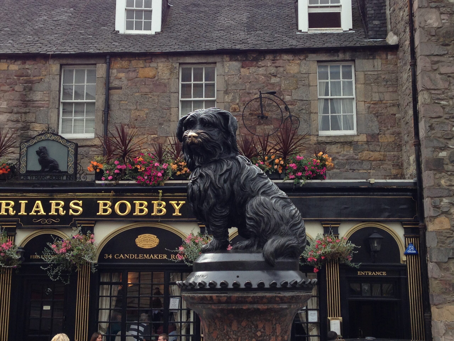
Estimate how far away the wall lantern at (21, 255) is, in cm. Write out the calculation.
Edges: (20, 246), (20, 262)
Actual size ≈ 33.8 cm
Size in the image = 262 - 246 = 16 px
Focal length ≈ 550 px
Depth = focal length × actual size / size in the image = 550 × 33.8 / 16 = 1161.9 cm
